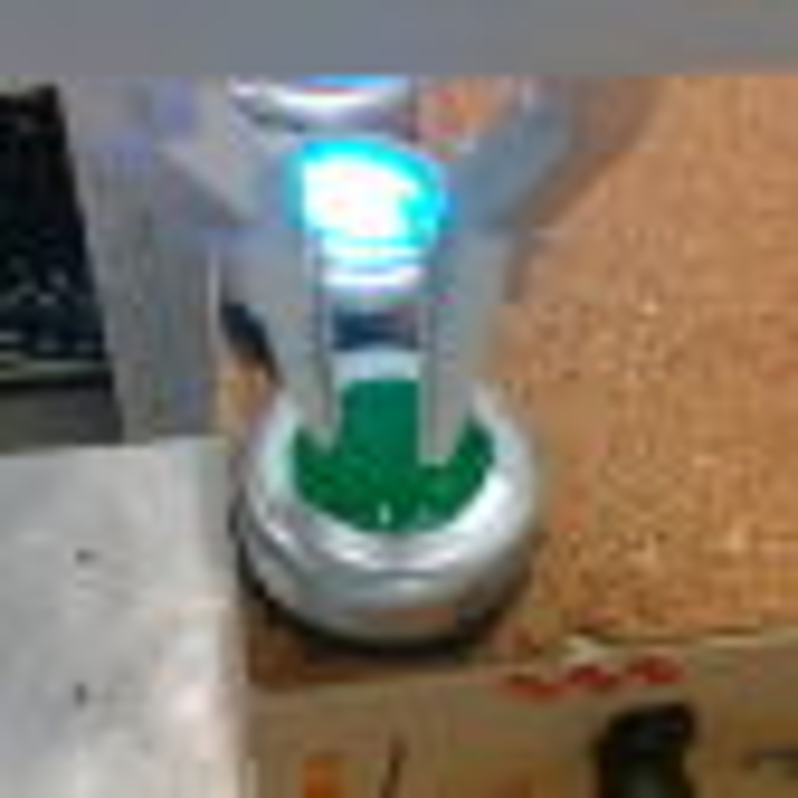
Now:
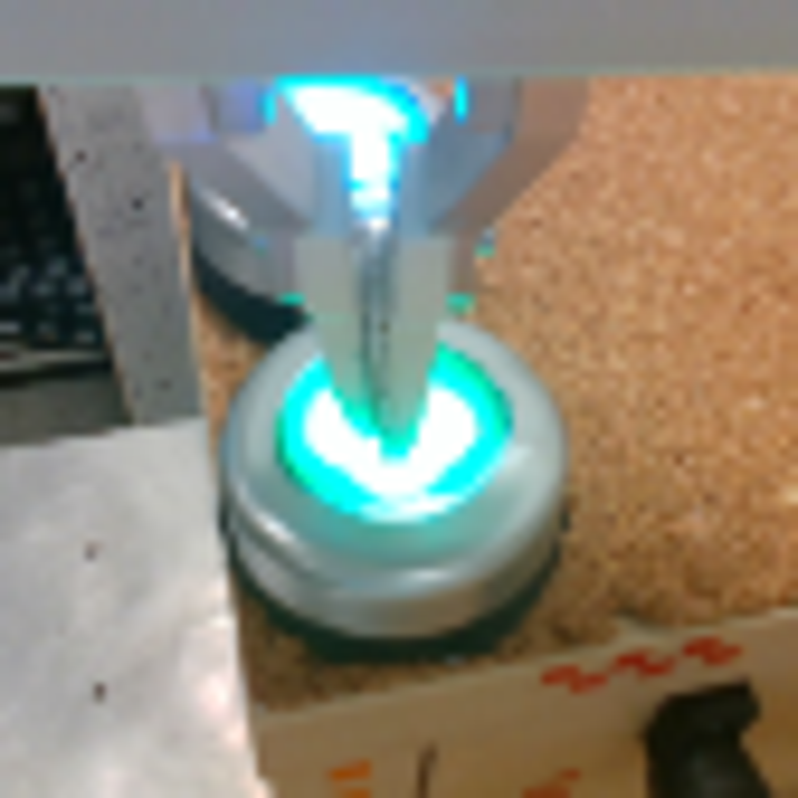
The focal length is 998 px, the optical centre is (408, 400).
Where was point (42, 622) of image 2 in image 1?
[31, 624]
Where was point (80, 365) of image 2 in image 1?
[78, 378]
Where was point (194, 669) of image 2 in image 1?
[174, 680]
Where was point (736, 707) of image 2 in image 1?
[677, 728]
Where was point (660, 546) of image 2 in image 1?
[615, 575]
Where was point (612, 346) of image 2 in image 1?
[588, 399]
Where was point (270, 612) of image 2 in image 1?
[273, 611]
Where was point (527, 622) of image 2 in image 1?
[494, 633]
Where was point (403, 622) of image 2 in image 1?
[388, 622]
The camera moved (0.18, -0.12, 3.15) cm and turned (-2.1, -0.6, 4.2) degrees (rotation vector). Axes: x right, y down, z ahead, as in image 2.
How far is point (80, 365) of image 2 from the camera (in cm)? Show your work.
Match in image 1: (78, 378)
Lens distortion: small
Corrected for the turn = (78, 378) rotated by (2.1, 0.6, -4.2) degrees = (87, 365)
Disparity in x = 87 - 80 = 7 px, too small to triangulate
Depth by eye ~ 200.3 cm
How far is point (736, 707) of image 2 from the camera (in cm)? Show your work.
Match in image 1: (677, 728)
Lens distortion: small
Corrected for the turn = (677, 728) rotated by (2.1, 0.6, -4.2) degrees = (707, 668)
Disparity in y = 668 - 707 = -39 px
Pixels from centre = 668 - 400 = 268 px
Depth = (focal length * move down - pixels from centre * move ahead) / disparity = (998 * (-0.12) - 268 * 3.15) / (-39) = (-119.76 - 844.2) / (-39) = -963.96 / (-39) = 24.7 cm
